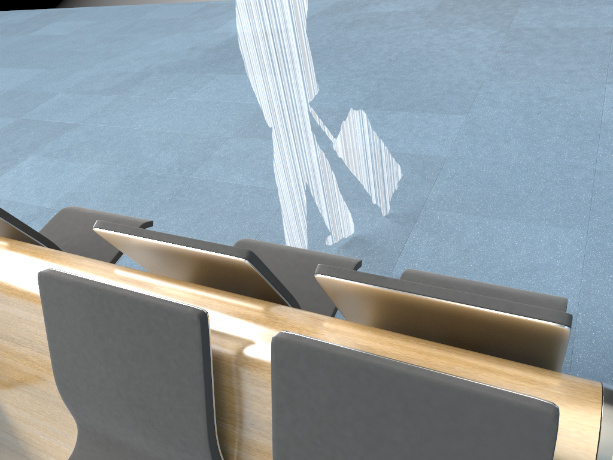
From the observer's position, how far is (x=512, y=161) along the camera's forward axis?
9.30ft

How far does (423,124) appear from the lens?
3306 mm

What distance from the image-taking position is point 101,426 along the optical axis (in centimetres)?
137

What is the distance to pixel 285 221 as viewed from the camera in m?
2.28

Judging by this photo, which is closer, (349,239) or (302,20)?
(302,20)

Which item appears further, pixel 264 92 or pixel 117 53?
pixel 117 53

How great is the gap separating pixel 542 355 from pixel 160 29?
5.93 meters

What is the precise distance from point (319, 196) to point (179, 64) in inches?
127

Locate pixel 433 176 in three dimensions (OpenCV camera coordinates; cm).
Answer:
(68, -29, 285)

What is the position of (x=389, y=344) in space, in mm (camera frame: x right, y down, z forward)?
(165, 227, 1056)

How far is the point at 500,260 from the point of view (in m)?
2.28

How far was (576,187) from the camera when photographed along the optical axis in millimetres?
2574

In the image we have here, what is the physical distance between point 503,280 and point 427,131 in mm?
1320

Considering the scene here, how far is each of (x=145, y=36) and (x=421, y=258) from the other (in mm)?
4779

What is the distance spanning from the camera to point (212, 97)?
4.20 meters

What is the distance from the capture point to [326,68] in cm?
427

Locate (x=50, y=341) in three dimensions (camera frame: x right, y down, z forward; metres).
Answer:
(-0.64, 0.28, 1.32)

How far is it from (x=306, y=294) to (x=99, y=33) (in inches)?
227

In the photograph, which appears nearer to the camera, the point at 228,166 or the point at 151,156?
the point at 228,166

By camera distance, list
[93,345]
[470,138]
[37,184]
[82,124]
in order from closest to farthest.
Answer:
[93,345]
[470,138]
[37,184]
[82,124]

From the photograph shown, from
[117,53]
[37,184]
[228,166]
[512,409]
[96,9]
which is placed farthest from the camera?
[96,9]

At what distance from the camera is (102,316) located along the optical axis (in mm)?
1196

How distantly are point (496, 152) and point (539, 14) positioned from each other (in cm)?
218
